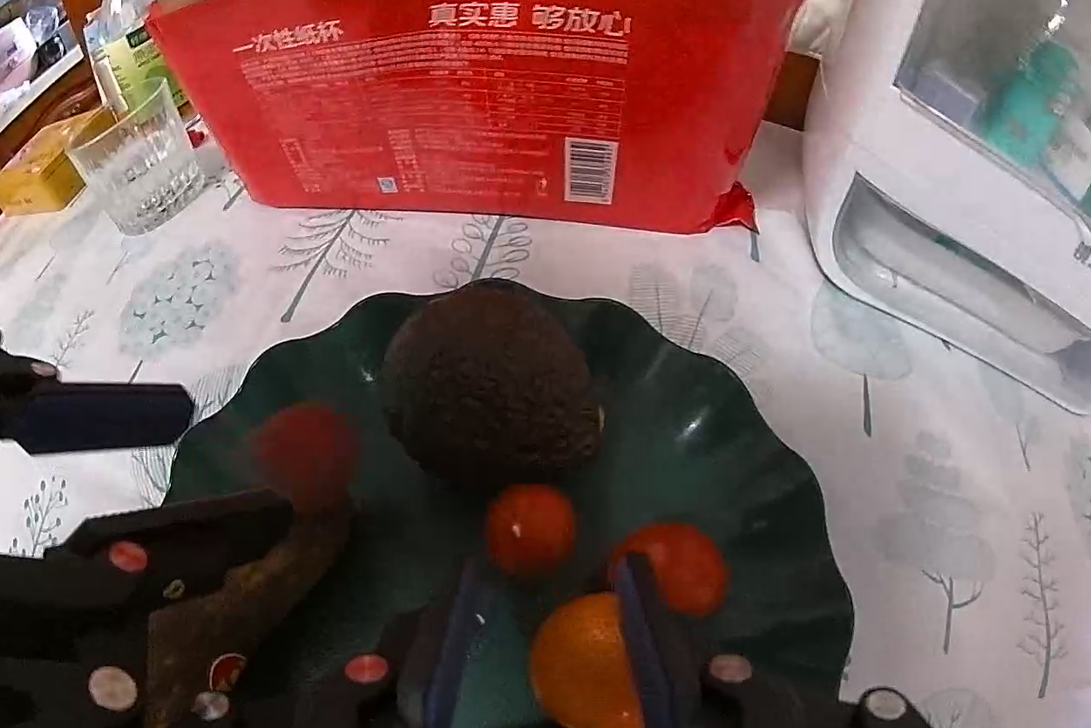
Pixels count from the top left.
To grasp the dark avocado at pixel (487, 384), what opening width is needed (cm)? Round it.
Looks like 6 centimetres.
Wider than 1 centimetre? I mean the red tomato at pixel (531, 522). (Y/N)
Y
